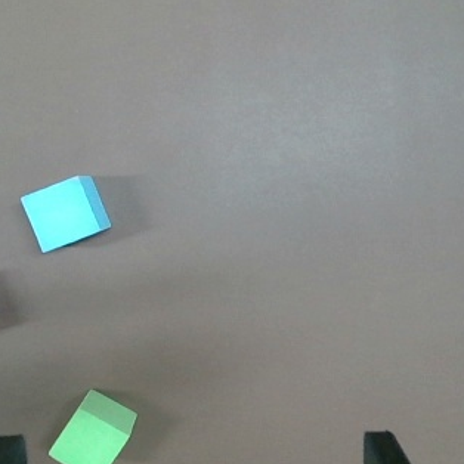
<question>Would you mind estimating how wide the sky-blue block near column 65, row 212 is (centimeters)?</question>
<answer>Roughly 7.1 centimeters.</answer>
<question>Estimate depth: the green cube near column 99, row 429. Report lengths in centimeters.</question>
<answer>Maybe 57.8 centimeters.</answer>
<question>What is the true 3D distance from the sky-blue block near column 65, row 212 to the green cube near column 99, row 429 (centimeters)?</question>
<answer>Around 22.2 centimeters.</answer>
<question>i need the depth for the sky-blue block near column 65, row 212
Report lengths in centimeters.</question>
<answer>55.6 centimeters from the camera.</answer>
